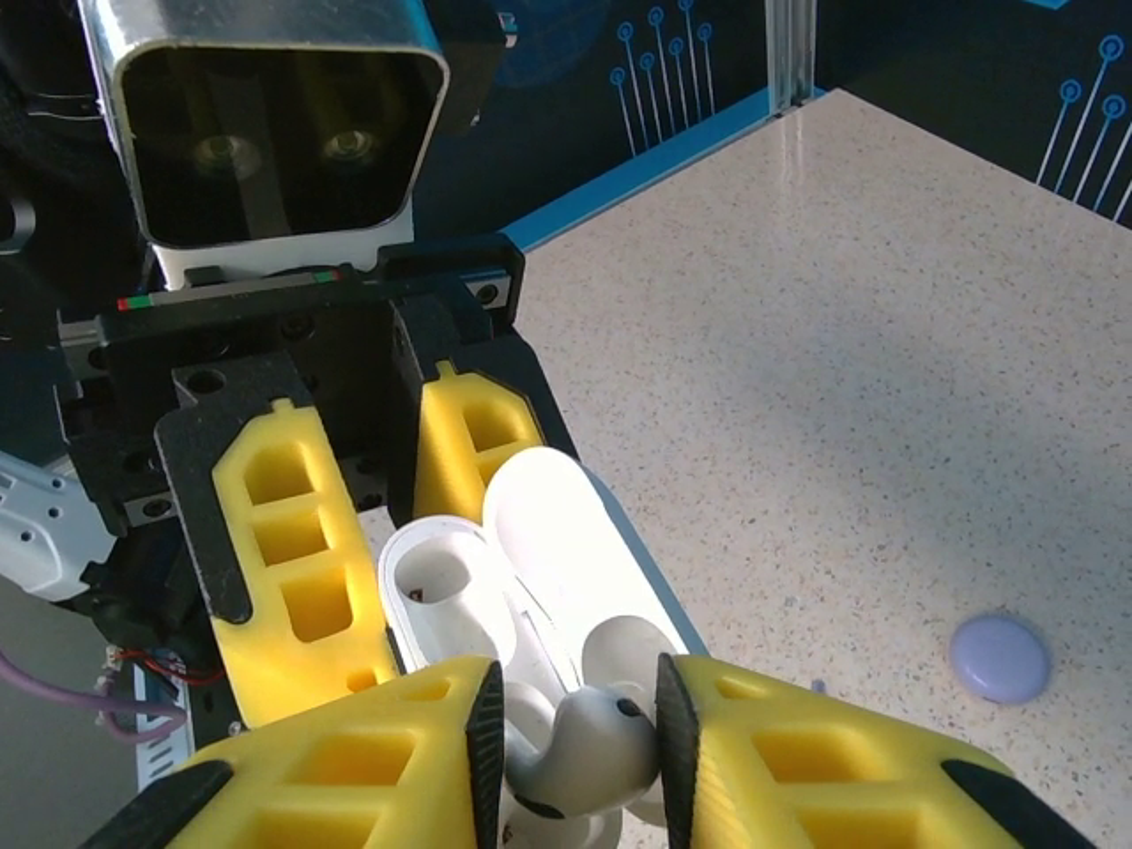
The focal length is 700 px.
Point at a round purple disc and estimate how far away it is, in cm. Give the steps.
Location: (1000, 658)
Opposite edges: (982, 696), (1019, 622)
Apparent size = sqrt((1019 - 982)^2 + (696 - 622)^2) = 83 px
True size: about 4.9 cm
Depth = focal length * true size / apparent size = 700 * 4.9 / 83 = 41.3 cm
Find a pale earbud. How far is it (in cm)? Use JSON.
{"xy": [598, 764], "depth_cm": 8.3}
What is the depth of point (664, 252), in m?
0.69
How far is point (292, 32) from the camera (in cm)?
8.4
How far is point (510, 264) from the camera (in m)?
0.17
